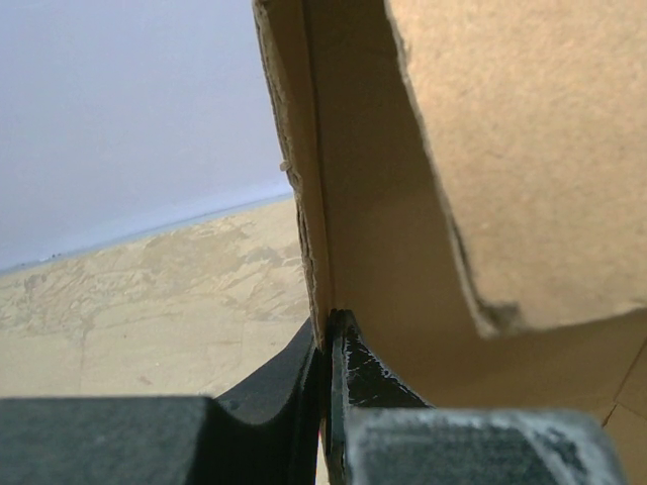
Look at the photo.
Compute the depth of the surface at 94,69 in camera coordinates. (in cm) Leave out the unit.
41.6
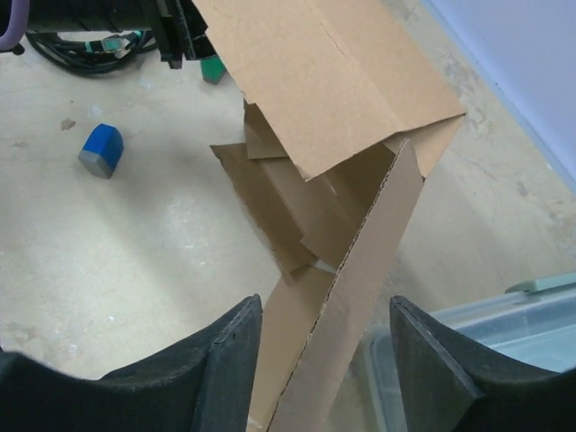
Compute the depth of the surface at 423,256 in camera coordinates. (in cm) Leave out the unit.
48.1
